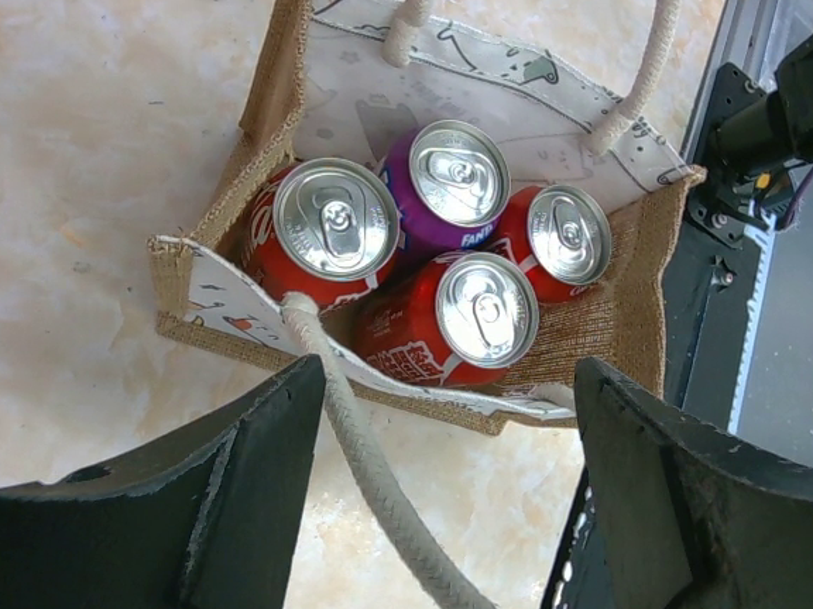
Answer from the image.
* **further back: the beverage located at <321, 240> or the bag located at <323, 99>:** The bag
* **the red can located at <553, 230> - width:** 0.060 m
